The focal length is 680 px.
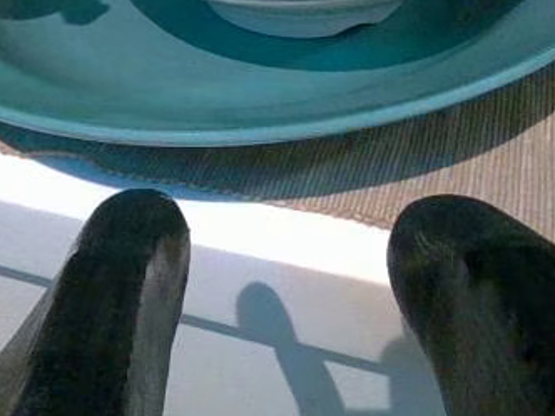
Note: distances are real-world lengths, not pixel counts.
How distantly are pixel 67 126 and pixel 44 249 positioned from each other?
0.145ft

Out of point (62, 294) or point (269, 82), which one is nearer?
point (62, 294)

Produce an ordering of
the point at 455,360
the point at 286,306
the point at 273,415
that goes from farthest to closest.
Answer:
1. the point at 273,415
2. the point at 286,306
3. the point at 455,360

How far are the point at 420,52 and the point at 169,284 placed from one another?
0.121m

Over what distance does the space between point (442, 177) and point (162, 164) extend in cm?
6.9

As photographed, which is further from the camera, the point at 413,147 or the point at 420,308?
the point at 413,147

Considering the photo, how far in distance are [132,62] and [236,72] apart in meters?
0.031

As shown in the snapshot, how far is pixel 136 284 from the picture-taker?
0.248ft

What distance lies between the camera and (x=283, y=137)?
13.7cm

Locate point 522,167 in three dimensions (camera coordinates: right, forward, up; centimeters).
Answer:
(5.9, 16.8, 1.0)

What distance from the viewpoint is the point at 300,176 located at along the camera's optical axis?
0.555ft

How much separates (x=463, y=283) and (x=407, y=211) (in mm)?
21

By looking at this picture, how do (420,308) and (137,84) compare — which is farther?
(137,84)

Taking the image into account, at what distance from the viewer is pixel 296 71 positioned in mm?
189

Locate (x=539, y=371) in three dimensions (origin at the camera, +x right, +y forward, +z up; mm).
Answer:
(25, 68, -16)

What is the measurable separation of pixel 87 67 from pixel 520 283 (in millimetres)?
151

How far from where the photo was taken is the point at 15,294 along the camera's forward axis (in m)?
0.233

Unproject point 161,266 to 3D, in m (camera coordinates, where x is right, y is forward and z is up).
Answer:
(-0.015, 0.087, -0.007)

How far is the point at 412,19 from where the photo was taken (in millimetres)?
196

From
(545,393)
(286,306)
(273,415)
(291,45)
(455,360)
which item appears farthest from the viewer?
(273,415)

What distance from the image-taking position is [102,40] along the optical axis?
0.203m

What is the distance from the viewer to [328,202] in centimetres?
16.3

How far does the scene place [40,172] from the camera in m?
0.174
